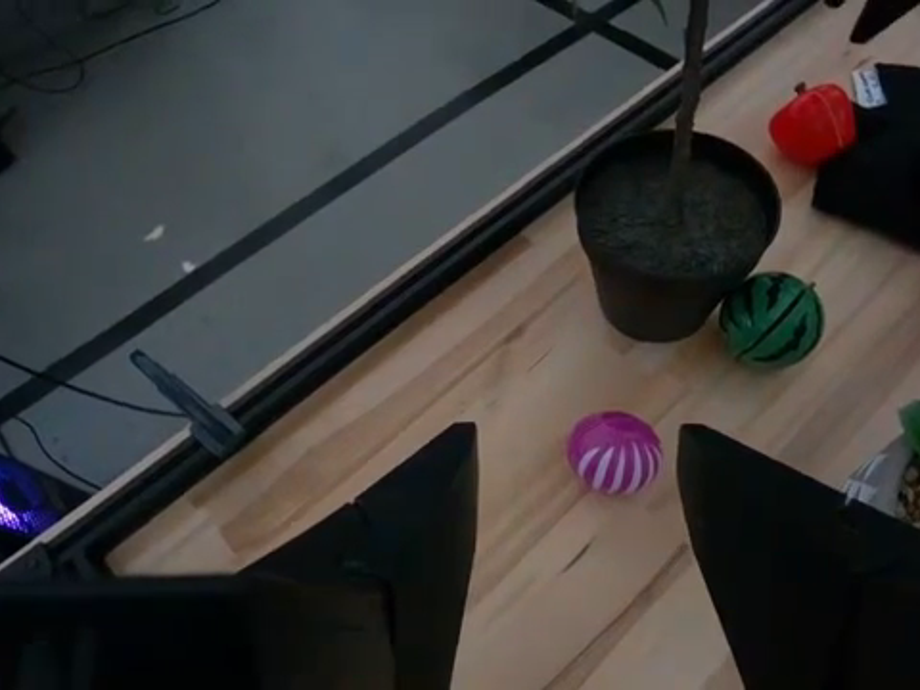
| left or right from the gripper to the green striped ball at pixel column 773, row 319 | right |
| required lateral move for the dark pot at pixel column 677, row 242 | right |
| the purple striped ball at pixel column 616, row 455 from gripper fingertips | 9.5 inches |
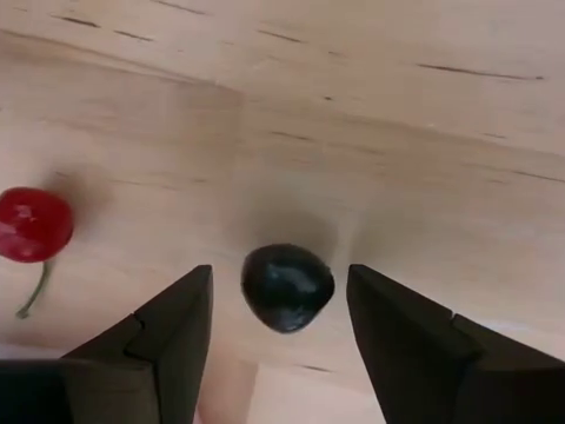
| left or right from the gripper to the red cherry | left |
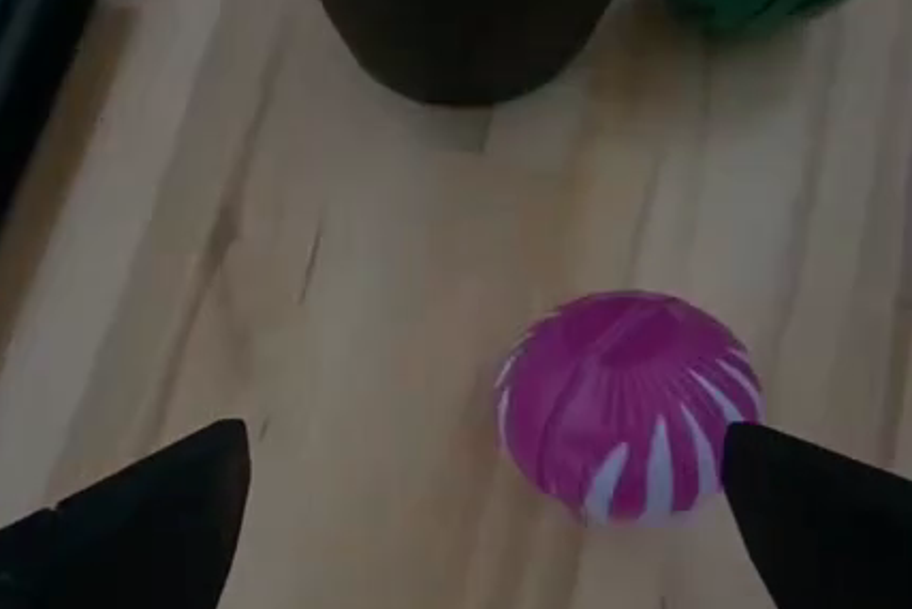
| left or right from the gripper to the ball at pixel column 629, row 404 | right |
